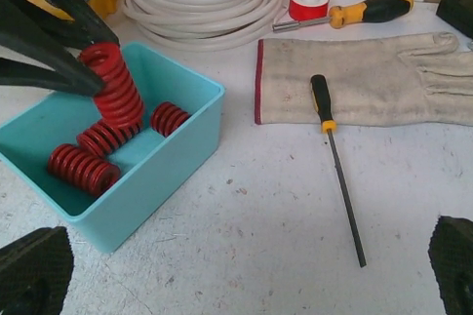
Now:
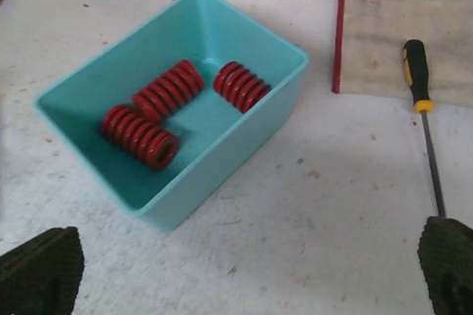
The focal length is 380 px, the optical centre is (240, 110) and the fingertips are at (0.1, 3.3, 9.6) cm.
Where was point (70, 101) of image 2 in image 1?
[19, 140]
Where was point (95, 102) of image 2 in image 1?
[42, 143]
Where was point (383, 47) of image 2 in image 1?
[295, 83]
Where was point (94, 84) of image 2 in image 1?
[41, 125]
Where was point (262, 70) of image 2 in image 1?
[188, 105]
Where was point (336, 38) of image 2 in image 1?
[256, 79]
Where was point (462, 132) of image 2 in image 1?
[365, 146]
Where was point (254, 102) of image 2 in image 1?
[177, 127]
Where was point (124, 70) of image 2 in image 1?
[69, 112]
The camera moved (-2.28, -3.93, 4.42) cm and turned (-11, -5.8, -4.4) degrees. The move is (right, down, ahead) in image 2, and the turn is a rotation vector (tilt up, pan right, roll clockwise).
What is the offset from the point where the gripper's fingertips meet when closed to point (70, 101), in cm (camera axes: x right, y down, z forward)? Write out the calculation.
Same point in image 1: (19, 140)
Lens distortion: small
Corrected for the turn = (19, 140) rotated by (11, 5.8, 4.4) degrees = (68, 52)
Disparity in y = 52 - 101 = -49 px
Pixels from centre = 52 - 110 = -58 px
Depth = (focal length × move down - pixels from centre × move ahead) / disparity = (380 × (-3.93) - (-58) × 4.42) / (-49) = (-1493.4 - (-256.36)) / (-49) = -1237.04 / (-49) = 25.2 cm
Right of the camera = (x - centre x) × depth / focal length = (70 - 240) × 25.2 / 380 = -11.3 cm
Down from the camera = (y - centre y) × depth / focal length = (101 - 110) × 25.2 / 380 = -0.6 cm
Offset = (right, down, depth) - fingertips = (-11.3, -0.6, 25.2) - (0.1, 3.3, 9.6) = (-11.4, -3.9, 15.6) cm
Between the fingers? no
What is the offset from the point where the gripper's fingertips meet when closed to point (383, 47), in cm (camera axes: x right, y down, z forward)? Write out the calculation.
Same point in image 1: (295, 83)
Lens distortion: small
Corrected for the turn = (295, 83) rotated by (11, 5.8, 4.4) degrees = (342, 13)
Disparity in x = 342 - 383 = -41 px
Pixels from centre = 342 - 240 = 102 px
Depth = (focal length × move right - pixels from centre × move ahead) / disparity = (380 × (-2.28) - 102 × 4.42) / (-41) = (-866.4 - 450.84) / (-41) = -1317.24 / (-41) = 32.1 cm
Right of the camera = (x - centre x) × depth / focal length = (383 - 240) × 32.1 / 380 = 12.1 cm
Down from the camera = (y - centre y) × depth / focal length = (47 - 110) × 32.1 / 380 = -5.3 cm
Offset = (right, down, depth) - fingertips = (12.1, -5.3, 32.1) - (0.1, 3.3, 9.6) = (12.0, -8.6, 22.5) cm
Between the fingers? no
